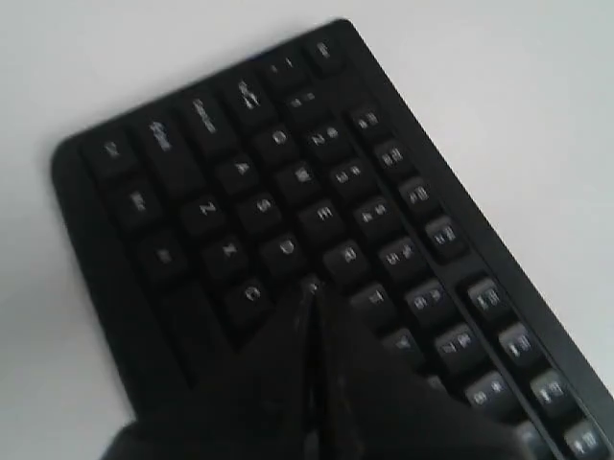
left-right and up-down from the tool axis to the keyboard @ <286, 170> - Left by 0.8 centimetres, up by 2.4 centimetres.
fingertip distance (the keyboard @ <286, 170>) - 8.2 centimetres.
